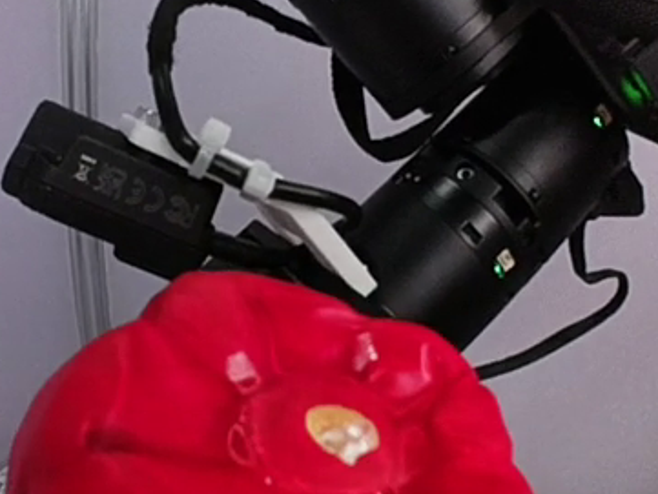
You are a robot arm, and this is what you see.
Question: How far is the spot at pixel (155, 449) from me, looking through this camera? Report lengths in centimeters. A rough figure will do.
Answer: 6 cm

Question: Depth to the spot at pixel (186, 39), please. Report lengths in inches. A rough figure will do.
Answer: 24 in

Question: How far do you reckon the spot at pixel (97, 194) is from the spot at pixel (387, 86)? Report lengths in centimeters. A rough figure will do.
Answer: 10 cm

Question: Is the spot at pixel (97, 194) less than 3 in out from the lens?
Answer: no

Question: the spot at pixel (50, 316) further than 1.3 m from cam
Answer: no

